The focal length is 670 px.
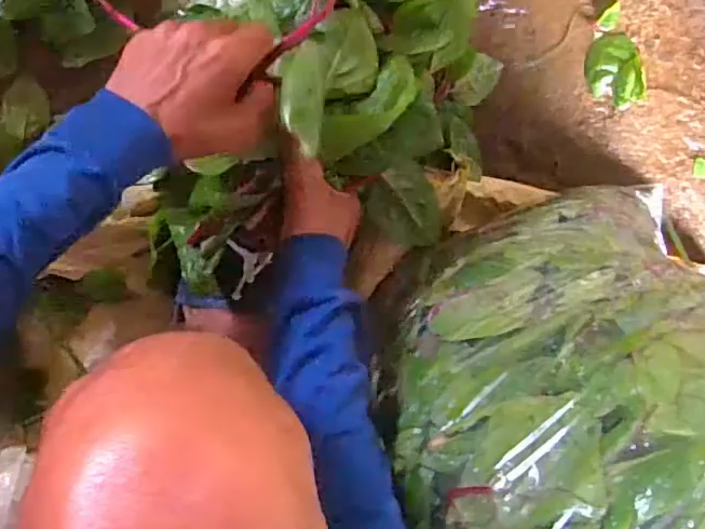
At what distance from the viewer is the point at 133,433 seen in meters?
0.18

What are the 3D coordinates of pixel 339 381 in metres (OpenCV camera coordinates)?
(-0.007, 0.074, 0.425)

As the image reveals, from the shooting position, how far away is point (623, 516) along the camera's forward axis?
268 millimetres

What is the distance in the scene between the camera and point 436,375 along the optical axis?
44.1cm

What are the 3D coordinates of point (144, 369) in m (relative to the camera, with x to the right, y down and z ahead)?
(-0.066, 0.034, 0.202)

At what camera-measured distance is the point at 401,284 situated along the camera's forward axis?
1.954ft

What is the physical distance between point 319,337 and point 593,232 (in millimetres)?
262

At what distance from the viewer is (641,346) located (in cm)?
34.3

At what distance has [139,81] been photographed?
1.261ft

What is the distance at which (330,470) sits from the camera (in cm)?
38.7

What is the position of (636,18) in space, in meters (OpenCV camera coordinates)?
(0.314, -0.248, 0.614)

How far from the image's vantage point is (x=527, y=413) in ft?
1.19

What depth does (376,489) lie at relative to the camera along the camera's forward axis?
38.3cm

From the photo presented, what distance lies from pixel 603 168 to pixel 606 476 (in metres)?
0.43
